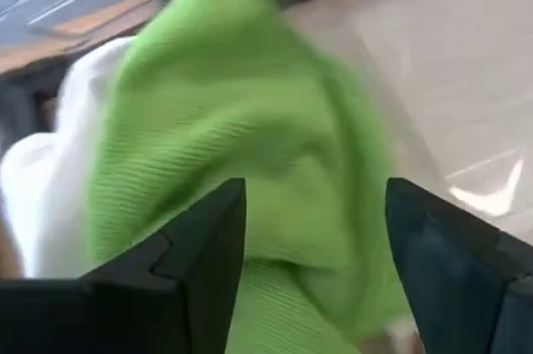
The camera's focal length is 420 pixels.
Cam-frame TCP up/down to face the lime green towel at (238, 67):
up
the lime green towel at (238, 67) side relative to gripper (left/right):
left
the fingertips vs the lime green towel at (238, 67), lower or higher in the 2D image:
lower
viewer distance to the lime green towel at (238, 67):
0.160 m
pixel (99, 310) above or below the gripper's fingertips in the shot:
below
